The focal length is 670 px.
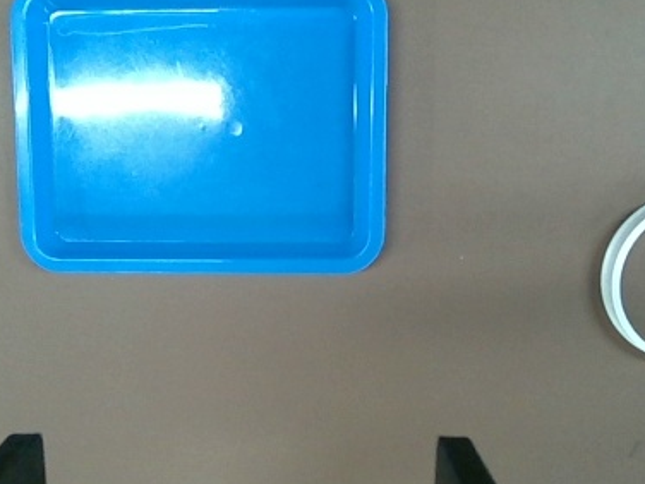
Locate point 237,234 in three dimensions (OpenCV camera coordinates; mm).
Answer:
(-81, -8, 629)

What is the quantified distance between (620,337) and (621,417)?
3.22 inches

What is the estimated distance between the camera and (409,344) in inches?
25.68

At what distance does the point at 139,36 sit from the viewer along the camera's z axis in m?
0.596

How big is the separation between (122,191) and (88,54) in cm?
13.0

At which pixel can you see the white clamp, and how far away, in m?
(613,285), 0.628 m

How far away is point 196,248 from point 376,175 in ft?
0.591

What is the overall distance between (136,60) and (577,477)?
0.589m

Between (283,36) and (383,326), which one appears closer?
(283,36)

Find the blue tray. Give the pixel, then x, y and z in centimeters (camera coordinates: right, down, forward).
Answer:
[36, 129], at (-26.3, -10.3, 59.2)

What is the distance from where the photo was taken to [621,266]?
24.66 inches

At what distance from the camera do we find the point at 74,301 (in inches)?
24.92

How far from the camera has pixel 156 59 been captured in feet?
1.968

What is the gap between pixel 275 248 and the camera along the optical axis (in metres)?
0.624

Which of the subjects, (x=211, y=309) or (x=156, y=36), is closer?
(x=156, y=36)

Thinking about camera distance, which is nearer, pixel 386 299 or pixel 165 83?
pixel 165 83

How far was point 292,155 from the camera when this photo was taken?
0.619m

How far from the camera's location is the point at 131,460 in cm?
66.1

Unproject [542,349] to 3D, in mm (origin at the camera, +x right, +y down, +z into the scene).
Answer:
(212, 103, 658)
